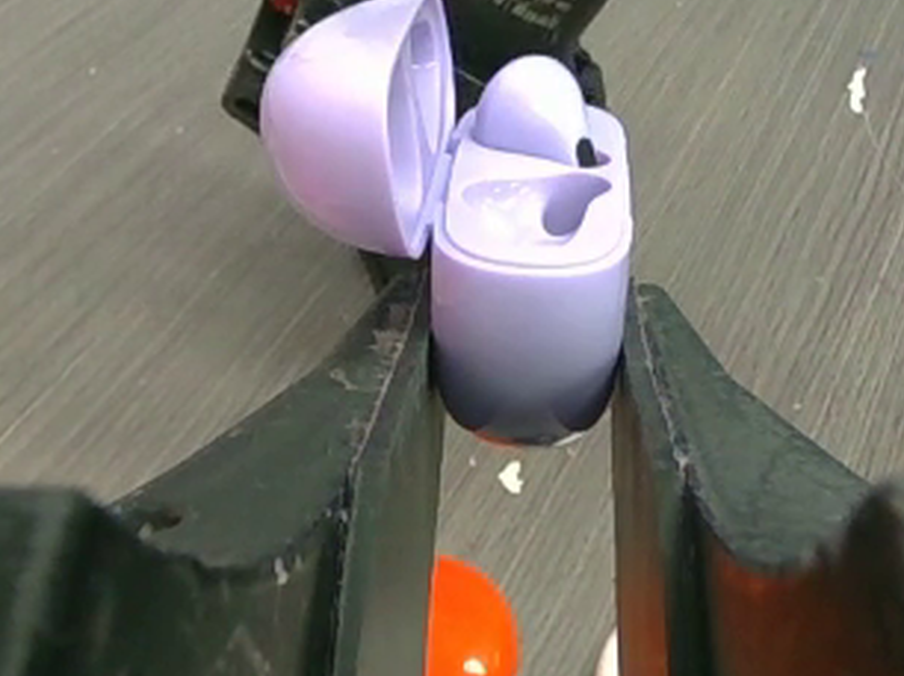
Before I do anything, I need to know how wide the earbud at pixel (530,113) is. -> 1.3 cm or so.
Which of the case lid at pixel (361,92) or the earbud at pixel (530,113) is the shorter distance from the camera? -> I'd say the case lid.
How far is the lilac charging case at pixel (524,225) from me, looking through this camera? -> Somewhere near 11.6 cm.
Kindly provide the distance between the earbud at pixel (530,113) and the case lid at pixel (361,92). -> My estimate is 2.7 cm.
